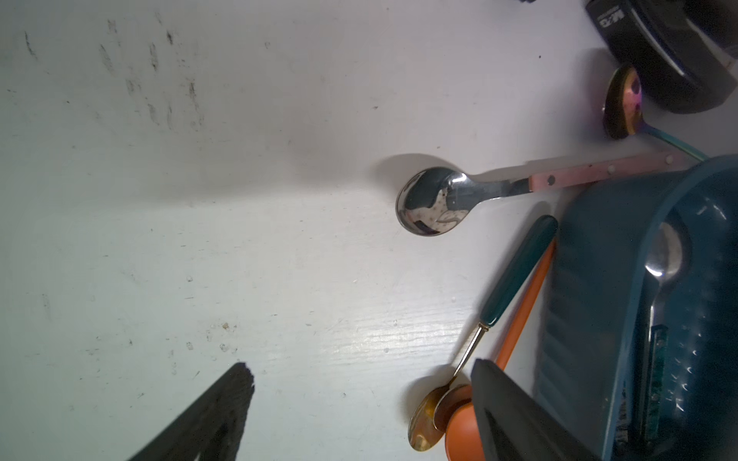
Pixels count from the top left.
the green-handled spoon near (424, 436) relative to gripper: 4.4 cm right, 13.3 cm down, 4.6 cm forward
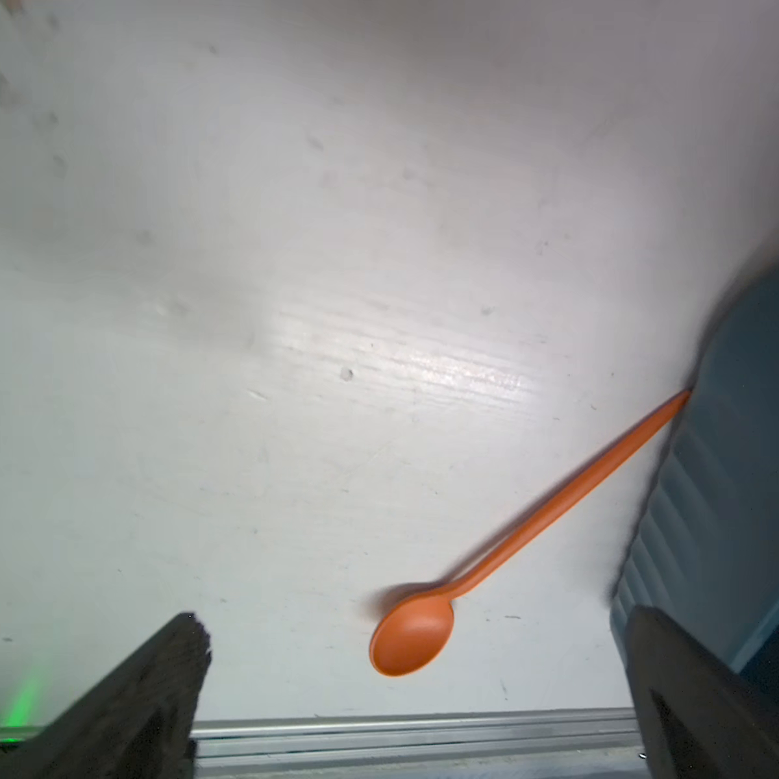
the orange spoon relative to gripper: 0.5 cm left, 11.1 cm down, 7.7 cm forward
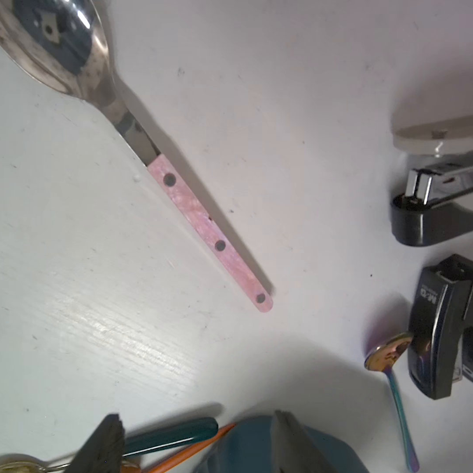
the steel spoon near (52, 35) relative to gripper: 6.4 cm left, 11.1 cm up, 8.9 cm forward
